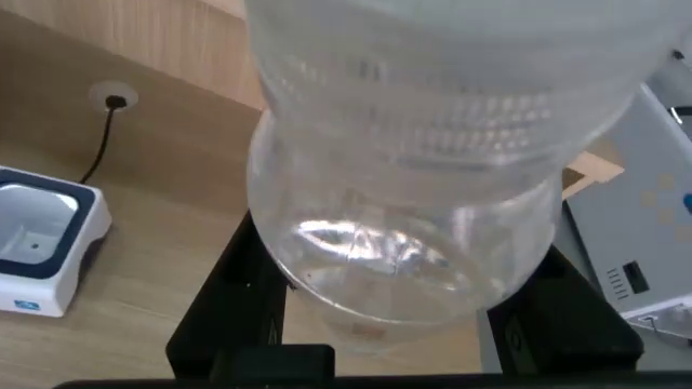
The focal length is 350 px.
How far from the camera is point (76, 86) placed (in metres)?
0.446

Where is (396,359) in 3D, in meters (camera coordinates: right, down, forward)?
(0.064, 0.211, 0.445)

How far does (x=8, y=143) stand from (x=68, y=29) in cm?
18.3

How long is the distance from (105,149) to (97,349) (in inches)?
9.01

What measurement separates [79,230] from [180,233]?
0.322ft

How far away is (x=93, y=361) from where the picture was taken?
319 mm

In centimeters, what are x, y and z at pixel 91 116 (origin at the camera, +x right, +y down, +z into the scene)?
(-31.7, -9.6, 43.5)

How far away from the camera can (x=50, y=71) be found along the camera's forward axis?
441 mm

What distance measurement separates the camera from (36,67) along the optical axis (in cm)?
43.8

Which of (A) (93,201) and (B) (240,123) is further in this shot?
(B) (240,123)

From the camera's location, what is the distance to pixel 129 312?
1.148 ft

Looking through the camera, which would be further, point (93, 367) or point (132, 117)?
point (132, 117)

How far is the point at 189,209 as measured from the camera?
1.409 ft

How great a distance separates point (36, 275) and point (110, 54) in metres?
0.326

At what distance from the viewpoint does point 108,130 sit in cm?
43.5

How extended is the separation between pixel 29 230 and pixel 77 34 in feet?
1.005

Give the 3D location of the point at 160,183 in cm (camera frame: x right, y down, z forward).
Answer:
(-22.7, -1.2, 43.0)

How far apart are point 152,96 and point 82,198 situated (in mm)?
197

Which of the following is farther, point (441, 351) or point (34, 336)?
point (441, 351)

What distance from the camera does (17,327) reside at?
309 mm

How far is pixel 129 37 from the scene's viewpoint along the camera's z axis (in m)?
0.461
